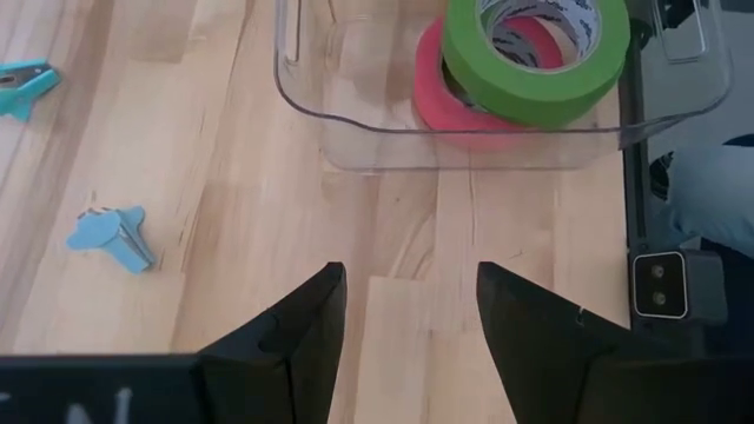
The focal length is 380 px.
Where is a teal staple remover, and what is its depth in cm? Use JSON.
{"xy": [30, 78], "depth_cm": 31.4}
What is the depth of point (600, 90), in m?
0.247
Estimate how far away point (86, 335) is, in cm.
27.7
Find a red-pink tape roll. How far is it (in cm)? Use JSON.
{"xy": [445, 116], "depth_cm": 29.6}
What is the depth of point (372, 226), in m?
0.298
